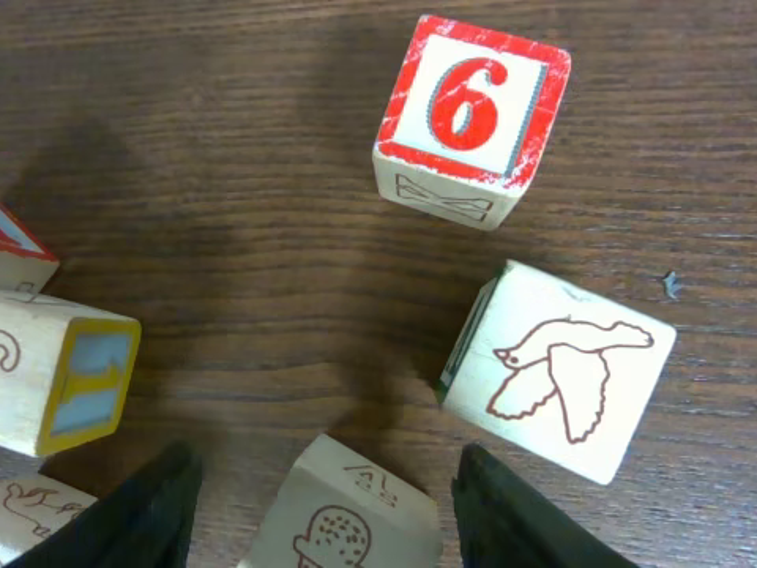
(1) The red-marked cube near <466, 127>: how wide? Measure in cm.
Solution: About 2.9 cm
